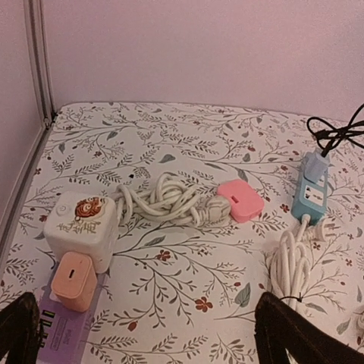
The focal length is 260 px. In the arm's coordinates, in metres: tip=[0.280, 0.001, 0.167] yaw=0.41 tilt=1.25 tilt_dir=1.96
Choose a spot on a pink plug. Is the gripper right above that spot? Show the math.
Pink plug: at (240, 200)
Spot straight below the gripper: (136, 359)
Offset right in the picture ≈ 0.143 m
Offset up in the picture ≈ 0.201 m
Picture right, in the arm's axes = (cos(yaw), sin(yaw)) = (cos(0.41), sin(0.41)) = (0.917, 0.399)
Picture up, in the arm's axes = (-sin(yaw), cos(yaw)) = (-0.399, 0.917)
Move = offset right · picture right + offset up · picture up = 0.143 · (0.917, 0.399) + 0.201 · (-0.399, 0.917) = (0.051, 0.241) m
Target = tip + move = (0.280, 0.001) + (0.051, 0.241) = (0.331, 0.242) m
Distance to move = √(0.051² + 0.241²) = 0.246 m
Lined up (within 0.02 m)? 0.246 ≥ 0.02, so no
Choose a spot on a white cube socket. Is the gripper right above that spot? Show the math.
White cube socket: at (82, 226)
Spot straight below the gripper: (136, 359)
Offset right in the picture ≈ -0.051 m
Offset up in the picture ≈ 0.096 m
Picture right, in the arm's axes = (cos(yaw), sin(yaw)) = (cos(0.41), sin(0.41)) = (0.917, 0.399)
Picture up, in the arm's axes = (-sin(yaw), cos(yaw)) = (-0.399, 0.917)
Move = offset right · picture right + offset up · picture up = -0.051 · (0.917, 0.399) + 0.096 · (-0.399, 0.917) = (-0.085, 0.068) m
Target = tip + move = (0.280, 0.001) + (-0.085, 0.068) = (0.195, 0.069) m
Distance to move = √((-0.085)² + 0.068²) = 0.109 m
Lined up (within 0.02 m)? 0.109 ≥ 0.02, so no
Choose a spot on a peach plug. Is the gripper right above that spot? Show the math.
Peach plug: at (74, 280)
Spot straight below the gripper: (136, 359)
Offset right in the picture ≈ -0.053 m
Offset up in the picture ≈ 0.053 m
Picture right, in the arm's axes = (cos(yaw), sin(yaw)) = (cos(0.41), sin(0.41)) = (0.917, 0.399)
Picture up, in the arm's axes = (-sin(yaw), cos(yaw)) = (-0.399, 0.917)
Move = offset right · picture right + offset up · picture up = -0.053 · (0.917, 0.399) + 0.053 · (-0.399, 0.917) = (-0.070, 0.027) m
Target = tip + move = (0.280, 0.001) + (-0.070, 0.027) = (0.210, 0.028) m
Distance to move = √((-0.070)² + 0.027²) = 0.075 m
Lined up (within 0.02 m)? 0.075 ≥ 0.02, so no
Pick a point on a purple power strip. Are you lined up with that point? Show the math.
Purple power strip: at (61, 334)
Spot straight below the gripper: (136, 359)
Offset right in the picture ≈ -0.068 m
Offset up in the picture ≈ 0.014 m
Picture right, in the arm's axes = (cos(yaw), sin(yaw)) = (cos(0.41), sin(0.41)) = (0.917, 0.399)
Picture up, in the arm's axes = (-sin(yaw), cos(yaw)) = (-0.399, 0.917)
Move = offset right · picture right + offset up · picture up = -0.068 · (0.917, 0.399) + 0.014 · (-0.399, 0.917) = (-0.068, -0.014) m
Target = tip + move = (0.280, 0.001) + (-0.068, -0.014) = (0.212, -0.013) m
Distance to move = √((-0.068)² + (-0.014)²) = 0.069 m
Lined up (within 0.02 m)? 0.069 ≥ 0.02, so no
